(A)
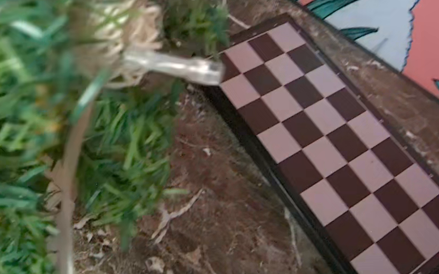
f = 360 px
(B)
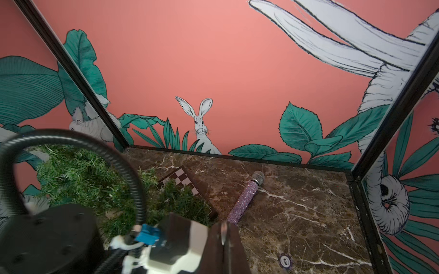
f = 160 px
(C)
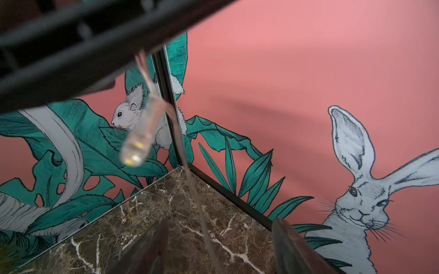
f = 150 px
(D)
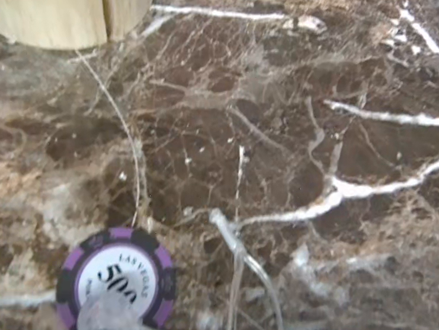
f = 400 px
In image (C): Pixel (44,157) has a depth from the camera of 36.0 cm.
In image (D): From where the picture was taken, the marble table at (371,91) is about 21.1 cm away.
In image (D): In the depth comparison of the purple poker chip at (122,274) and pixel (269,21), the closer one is the purple poker chip at (122,274).
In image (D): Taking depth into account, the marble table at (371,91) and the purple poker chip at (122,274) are 15.3 cm apart.
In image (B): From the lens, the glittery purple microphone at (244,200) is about 58.7 cm away.
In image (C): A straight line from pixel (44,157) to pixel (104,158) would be 12.0 cm long.
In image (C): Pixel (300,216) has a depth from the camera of 34.5 cm.
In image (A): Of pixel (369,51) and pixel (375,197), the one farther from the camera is pixel (369,51).
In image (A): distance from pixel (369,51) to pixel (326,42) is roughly 7.1 cm
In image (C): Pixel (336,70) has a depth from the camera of 21.4 cm.
